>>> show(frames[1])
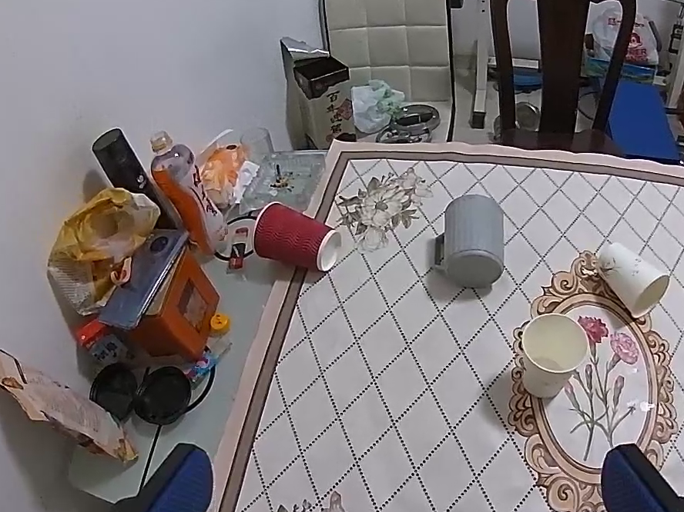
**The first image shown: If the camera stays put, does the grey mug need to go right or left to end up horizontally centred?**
Left.

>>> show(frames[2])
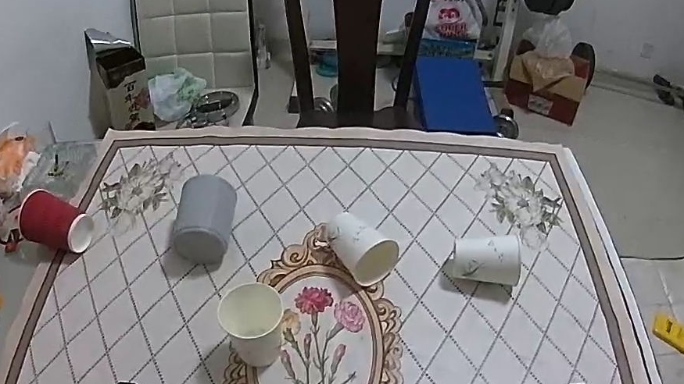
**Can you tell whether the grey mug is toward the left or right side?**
Left.

